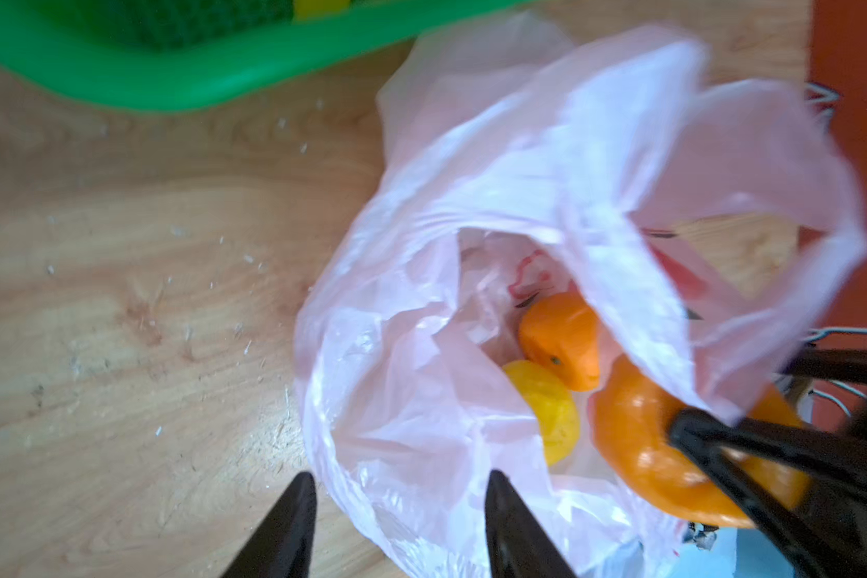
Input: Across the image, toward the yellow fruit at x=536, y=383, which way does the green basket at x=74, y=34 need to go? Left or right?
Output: right
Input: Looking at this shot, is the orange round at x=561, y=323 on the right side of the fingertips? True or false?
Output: true
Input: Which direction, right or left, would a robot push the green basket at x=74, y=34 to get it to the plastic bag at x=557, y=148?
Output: right
